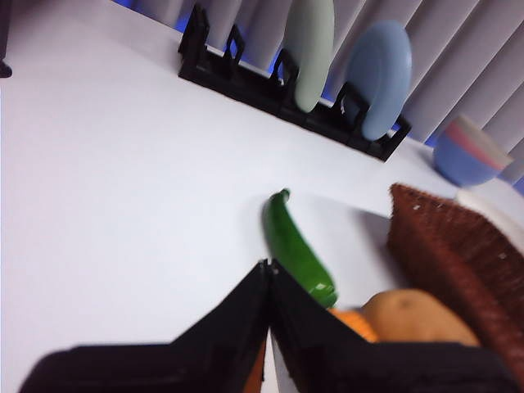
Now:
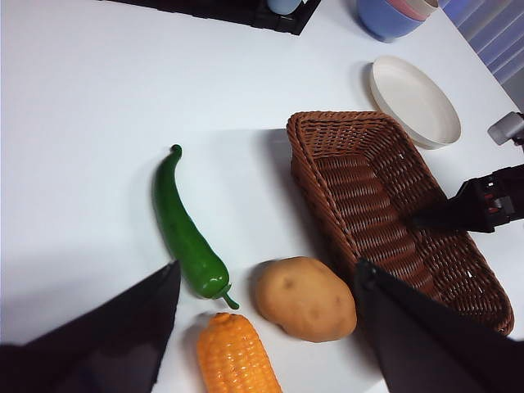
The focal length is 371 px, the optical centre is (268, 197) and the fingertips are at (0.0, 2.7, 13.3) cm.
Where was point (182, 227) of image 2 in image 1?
[294, 236]
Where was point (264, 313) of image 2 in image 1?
[377, 331]
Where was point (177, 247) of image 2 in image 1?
[285, 253]
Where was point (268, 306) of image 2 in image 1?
[380, 326]
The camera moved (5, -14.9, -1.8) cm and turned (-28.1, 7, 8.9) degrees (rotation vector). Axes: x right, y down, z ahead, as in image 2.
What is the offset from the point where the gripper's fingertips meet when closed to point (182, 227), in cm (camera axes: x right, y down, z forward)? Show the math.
In image 1: (294, 236)
Lens distortion: small
With the camera's turn undone = (294, 236) rotated by (28.1, -7, -8.9) degrees = (239, 46)
Shift in y = 46 - 227 = -181 px
Pixels from centre = 46 - 197 = -151 px
Depth = (focal length * move down - pixels from centre * move ahead) / shift = (371 * (-14.9) - (-151) * (-1.8)) / (-181) = (-5527.9 - 271.8) / (-181) = -5799.7 / (-181) = 32.0 cm
Right of the camera = (x - centre x) * depth / focal length = (182 - 268) * 32.0 / 371 = -7.4 cm
Down from the camera = (y - centre y) * depth / focal length = (227 - 197) * 32.0 / 371 = 2.6 cm
Offset = (right, down, depth) - fingertips = (-7.4, 2.6, 32.0) - (0.0, 2.7, 13.3) = (-7.4, -0.1, 18.7) cm
Between the fingers? no
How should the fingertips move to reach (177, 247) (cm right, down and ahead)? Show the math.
In image 1: (285, 253)
Lens distortion: small
With the camera's turn undone = (285, 253) rotated by (28.1, -7, -8.9) degrees = (233, 66)
Shift in y = 66 - 247 = -181 px
Pixels from centre = 66 - 197 = -131 px
Depth = (focal length * move down - pixels from centre * move ahead) / shift = (371 * (-14.9) - (-131) * (-1.8)) / (-181) = (-5527.9 - 235.8) / (-181) = -5763.7 / (-181) = 31.8 cm
Right of the camera = (x - centre x) * depth / focal length = (177 - 268) * 31.8 / 371 = -7.8 cm
Down from the camera = (y - centre y) * depth / focal length = (247 - 197) * 31.8 / 371 = 4.3 cm
Offset = (right, down, depth) - fingertips = (-7.8, 4.3, 31.8) - (0.0, 2.7, 13.3) = (-7.8, 1.6, 18.5) cm
Between the fingers? no
